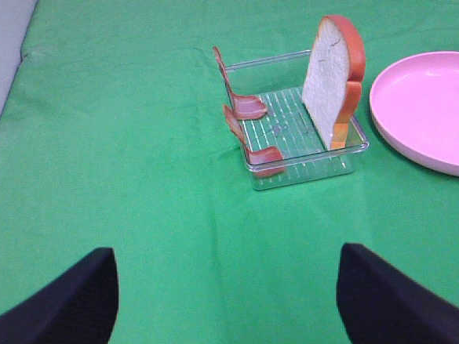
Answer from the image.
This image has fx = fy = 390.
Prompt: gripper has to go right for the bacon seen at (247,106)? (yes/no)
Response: yes

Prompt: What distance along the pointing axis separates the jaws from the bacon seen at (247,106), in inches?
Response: about 17.0 in

